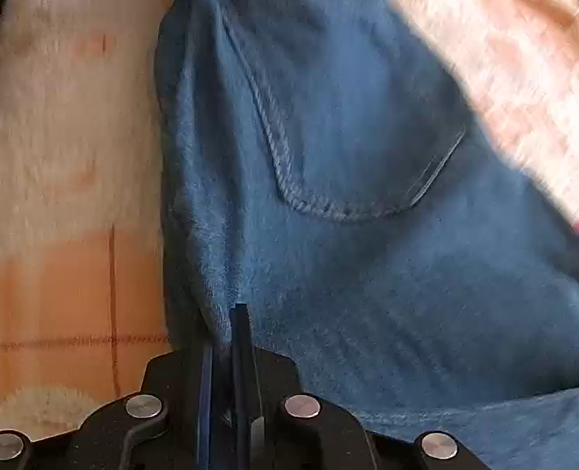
> Do you think the point at (342, 283) or the point at (535, 33) is closer to the camera?
the point at (342, 283)
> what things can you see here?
blue denim-like garment, black gripper, patterned orange and cream surface
> What's the depth to the pants seen at (357, 188), in meters?
0.182 m
> How far does the camera sit from the point at (31, 59), in meters?
0.202 m
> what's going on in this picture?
a black gripper is at a blue denim-like garment with a stitched pocket, lying on a patterned orange and cream surface.
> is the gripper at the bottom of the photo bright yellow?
no, the gripper is black.
